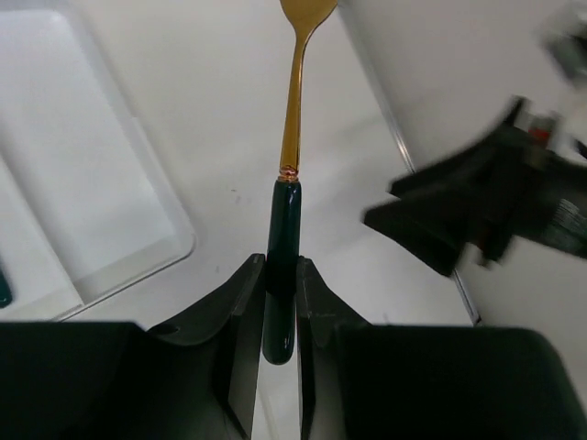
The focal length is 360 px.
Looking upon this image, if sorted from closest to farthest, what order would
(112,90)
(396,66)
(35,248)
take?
1. (35,248)
2. (112,90)
3. (396,66)

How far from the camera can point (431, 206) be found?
0.244 meters

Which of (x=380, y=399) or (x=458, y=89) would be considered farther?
(x=458, y=89)

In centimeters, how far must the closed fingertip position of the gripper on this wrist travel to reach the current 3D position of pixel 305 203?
30.8

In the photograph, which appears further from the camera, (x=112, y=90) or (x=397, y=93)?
(x=397, y=93)

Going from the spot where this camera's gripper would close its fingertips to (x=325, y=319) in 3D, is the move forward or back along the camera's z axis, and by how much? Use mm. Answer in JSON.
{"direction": "back", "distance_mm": 68}

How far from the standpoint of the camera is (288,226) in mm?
133

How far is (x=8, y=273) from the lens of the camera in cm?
27.8

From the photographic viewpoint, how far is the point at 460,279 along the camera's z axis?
64.1 centimetres

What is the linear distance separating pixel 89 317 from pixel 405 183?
0.298 metres

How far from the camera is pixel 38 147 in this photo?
0.304 m

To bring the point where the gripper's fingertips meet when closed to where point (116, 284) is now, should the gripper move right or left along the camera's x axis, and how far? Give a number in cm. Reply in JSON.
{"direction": "left", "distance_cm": 15.1}

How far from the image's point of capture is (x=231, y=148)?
41.1cm

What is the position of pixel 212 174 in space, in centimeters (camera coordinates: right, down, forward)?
(-8.8, -5.3, 39.3)

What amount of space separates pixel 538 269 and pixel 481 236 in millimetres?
413

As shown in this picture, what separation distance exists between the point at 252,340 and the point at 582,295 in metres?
0.608

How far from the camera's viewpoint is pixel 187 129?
0.386 m

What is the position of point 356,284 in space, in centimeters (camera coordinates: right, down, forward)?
(8.3, 8.1, 47.6)

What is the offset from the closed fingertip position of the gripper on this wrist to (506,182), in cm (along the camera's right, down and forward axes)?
(12.8, -4.0, 5.4)

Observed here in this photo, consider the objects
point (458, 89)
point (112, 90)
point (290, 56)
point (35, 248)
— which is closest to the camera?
point (35, 248)

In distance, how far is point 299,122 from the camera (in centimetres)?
13.4

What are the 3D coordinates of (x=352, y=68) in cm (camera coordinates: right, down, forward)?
(9.0, -23.6, 54.5)

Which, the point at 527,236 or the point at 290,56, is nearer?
the point at 527,236

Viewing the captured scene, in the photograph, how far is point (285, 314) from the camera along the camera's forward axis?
133mm

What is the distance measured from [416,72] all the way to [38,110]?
0.509m

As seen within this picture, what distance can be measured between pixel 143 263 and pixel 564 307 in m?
0.602

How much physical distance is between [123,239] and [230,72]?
0.761 ft
